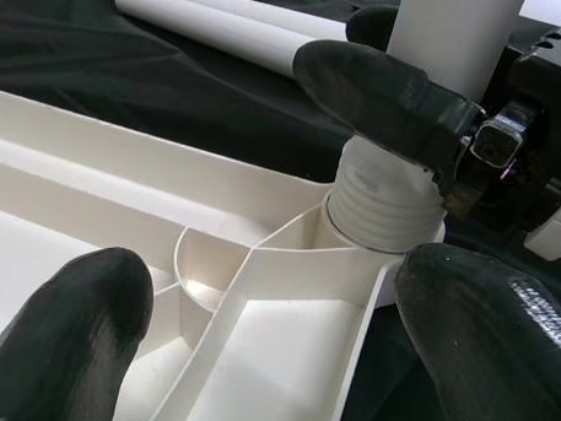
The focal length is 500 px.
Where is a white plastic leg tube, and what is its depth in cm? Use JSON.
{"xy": [266, 46], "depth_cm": 36.3}
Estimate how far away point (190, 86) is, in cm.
36.3
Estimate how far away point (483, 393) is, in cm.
7.1
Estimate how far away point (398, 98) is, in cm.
14.6
